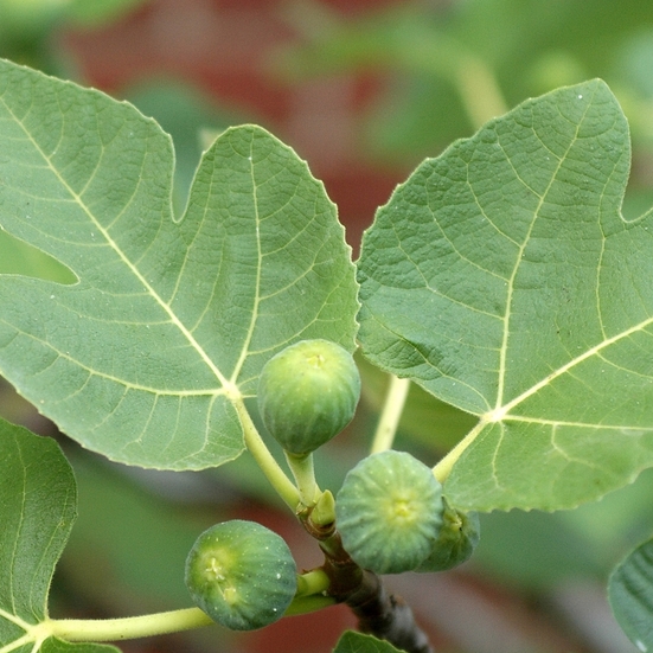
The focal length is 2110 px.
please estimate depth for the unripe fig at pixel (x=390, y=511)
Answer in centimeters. Roughly 51.5 centimetres
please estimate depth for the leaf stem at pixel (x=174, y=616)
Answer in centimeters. Roughly 53.7 centimetres
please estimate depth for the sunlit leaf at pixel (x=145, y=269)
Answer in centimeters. Roughly 55.5 centimetres
